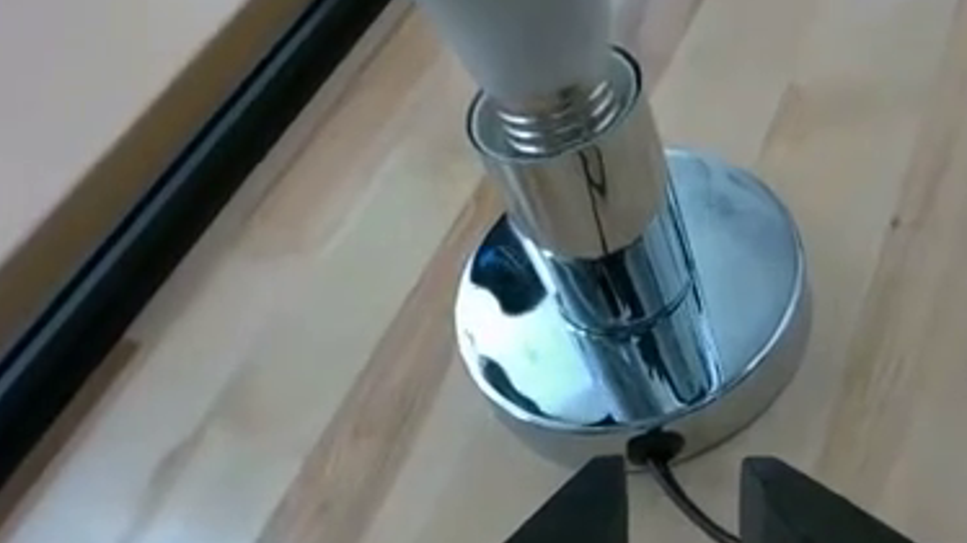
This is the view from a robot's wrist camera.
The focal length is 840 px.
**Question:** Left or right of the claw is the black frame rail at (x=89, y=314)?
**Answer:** With the gripper as reference, the black frame rail at (x=89, y=314) sits to the left.

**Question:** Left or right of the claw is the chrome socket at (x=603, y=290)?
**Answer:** With the gripper as reference, the chrome socket at (x=603, y=290) sits to the left.

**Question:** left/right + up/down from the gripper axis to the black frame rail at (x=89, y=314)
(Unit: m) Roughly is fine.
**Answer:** The alignment correction needed for the black frame rail at (x=89, y=314) in the tool frame is 0.19 m to the left and 0.03 m down.

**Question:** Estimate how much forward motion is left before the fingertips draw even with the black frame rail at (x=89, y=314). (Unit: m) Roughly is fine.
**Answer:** Along the tool axis, the black frame rail at (x=89, y=314) sits beyond the tool tip by 0.17 m.

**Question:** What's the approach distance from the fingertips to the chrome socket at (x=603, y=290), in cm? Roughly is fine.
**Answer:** Only counting the approach direction, the chrome socket at (x=603, y=290) is forward of the fingertip plane by 10 cm.

